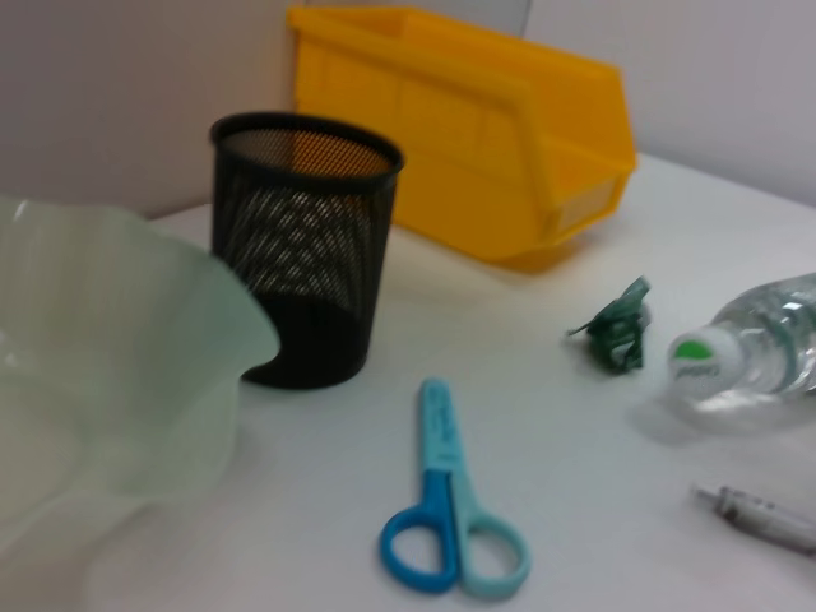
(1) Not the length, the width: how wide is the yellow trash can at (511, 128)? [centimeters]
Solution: roughly 23.6cm
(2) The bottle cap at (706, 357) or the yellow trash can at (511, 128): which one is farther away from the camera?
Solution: The yellow trash can is more distant.
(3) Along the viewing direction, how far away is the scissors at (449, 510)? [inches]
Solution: The scissors at (449, 510) sits about 11.5in away.
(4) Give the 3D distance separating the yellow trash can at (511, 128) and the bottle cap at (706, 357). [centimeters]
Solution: Around 17.4cm.
